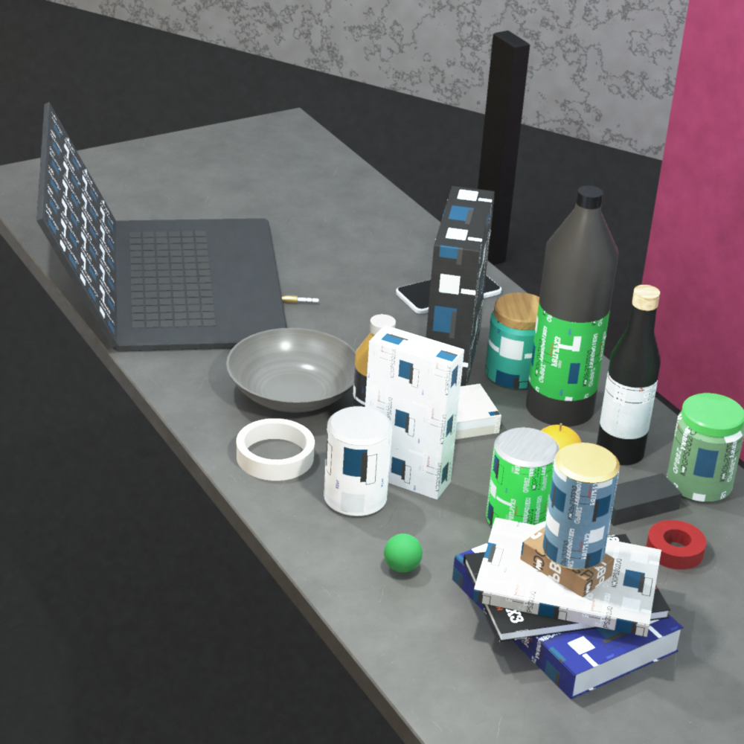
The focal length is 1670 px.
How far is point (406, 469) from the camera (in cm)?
196.7
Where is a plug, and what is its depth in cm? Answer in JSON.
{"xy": [297, 299], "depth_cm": 231.8}
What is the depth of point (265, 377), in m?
2.156
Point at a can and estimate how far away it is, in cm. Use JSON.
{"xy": [357, 461], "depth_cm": 188.5}
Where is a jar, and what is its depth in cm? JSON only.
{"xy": [707, 447], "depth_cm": 194.3}
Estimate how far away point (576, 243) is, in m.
1.980
